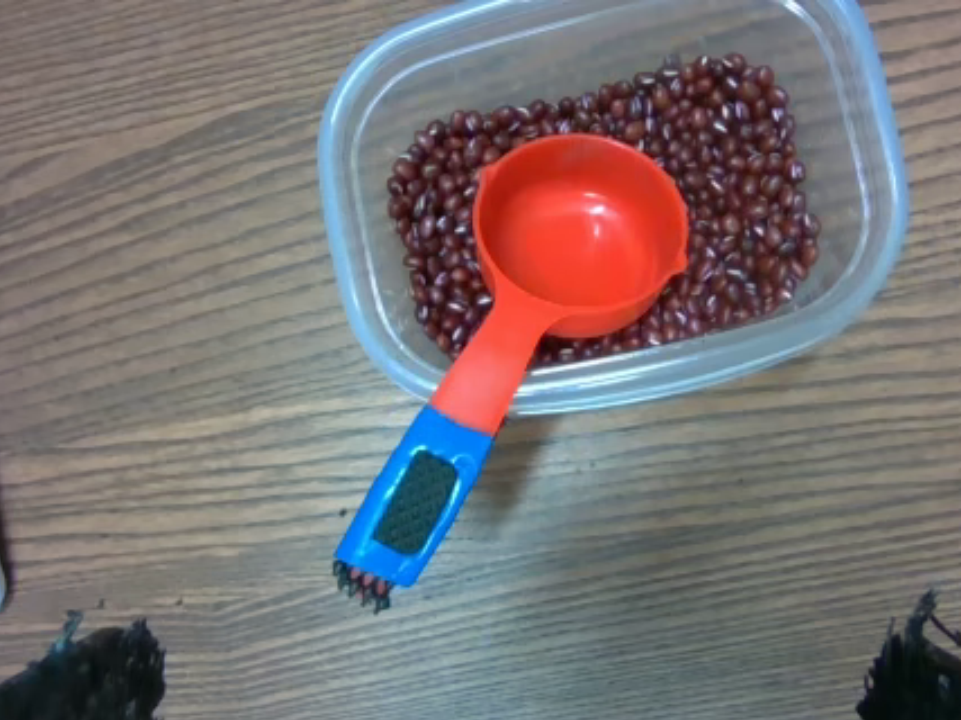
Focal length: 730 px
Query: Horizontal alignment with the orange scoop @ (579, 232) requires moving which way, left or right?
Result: I'd say right.
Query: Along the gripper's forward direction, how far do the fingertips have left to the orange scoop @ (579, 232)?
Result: The orange scoop @ (579, 232): 0.174 m.
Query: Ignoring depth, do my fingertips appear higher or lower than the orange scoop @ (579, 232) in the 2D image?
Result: The fingertips are lower in the 2D image.
